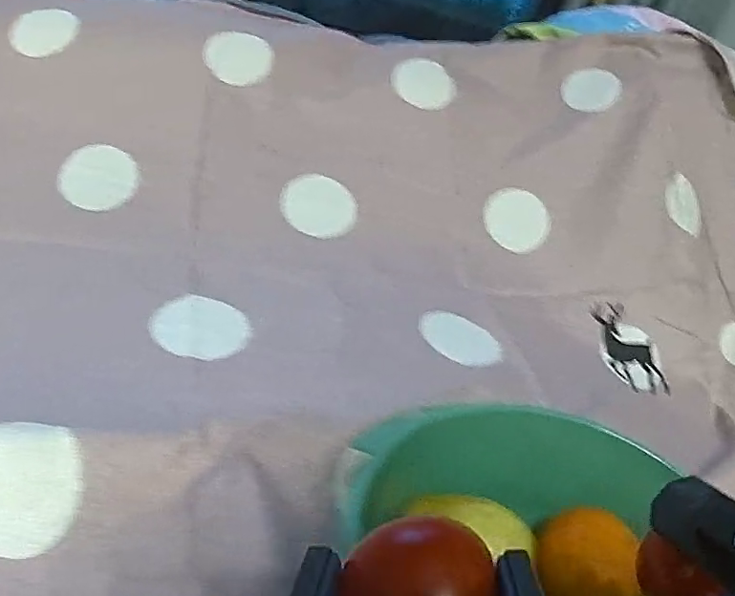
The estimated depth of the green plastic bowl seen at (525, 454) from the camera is 0.269 m.
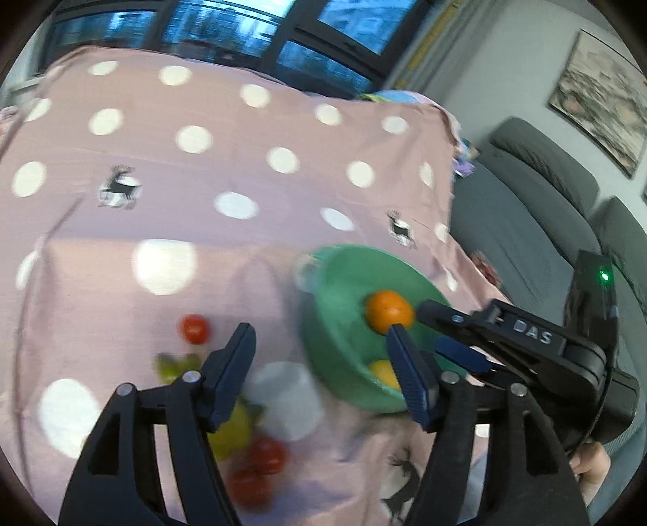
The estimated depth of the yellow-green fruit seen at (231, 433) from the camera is 0.122 m.
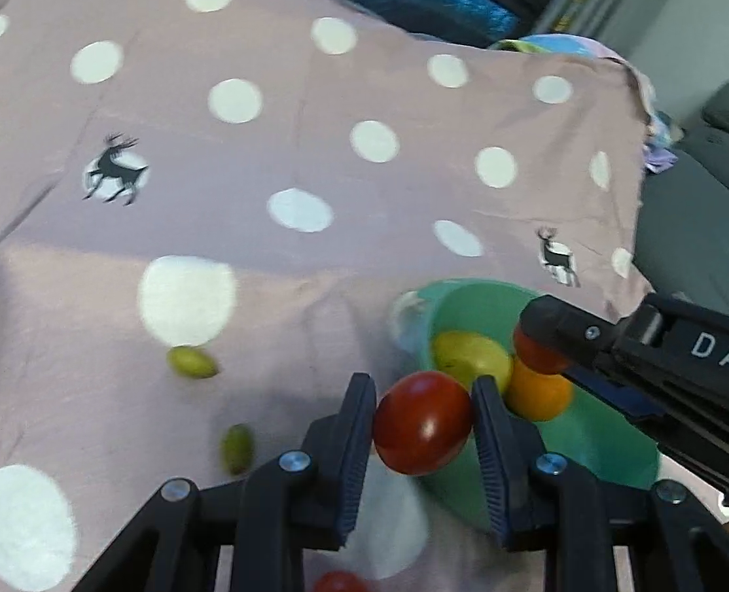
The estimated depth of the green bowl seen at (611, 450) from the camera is 0.256 m.
